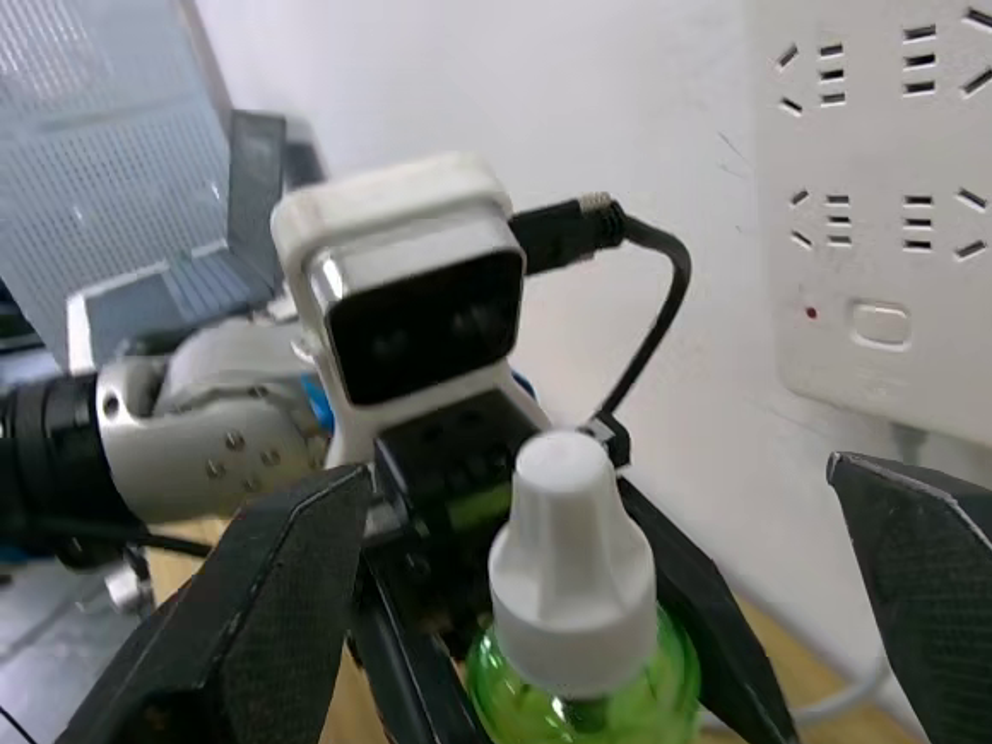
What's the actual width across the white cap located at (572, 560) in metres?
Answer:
0.026
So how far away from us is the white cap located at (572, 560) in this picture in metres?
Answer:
0.097
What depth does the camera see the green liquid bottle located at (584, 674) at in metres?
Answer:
0.105
